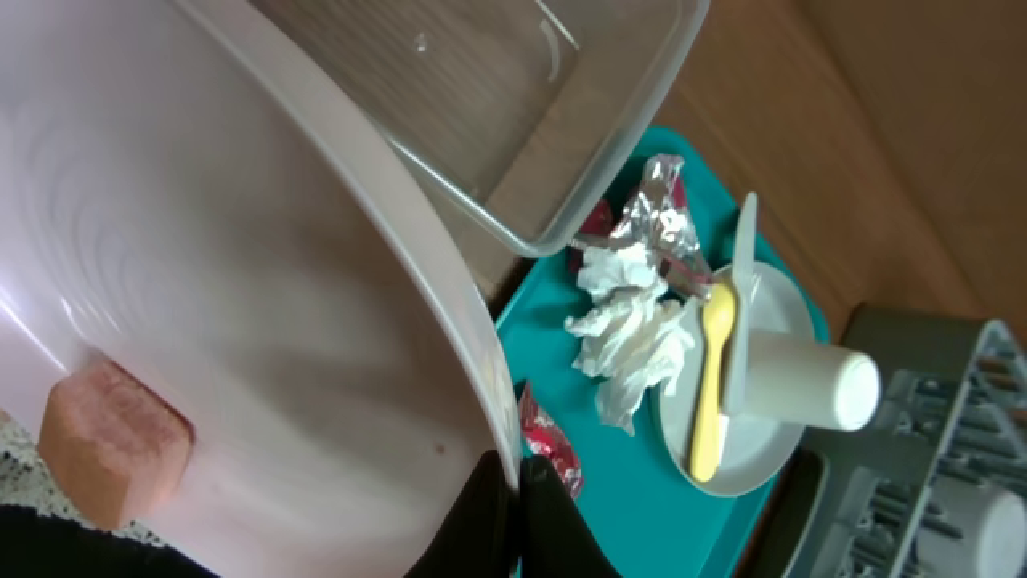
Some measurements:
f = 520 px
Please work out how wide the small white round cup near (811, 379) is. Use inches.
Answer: 2.4 in
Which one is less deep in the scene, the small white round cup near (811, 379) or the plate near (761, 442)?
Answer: the small white round cup
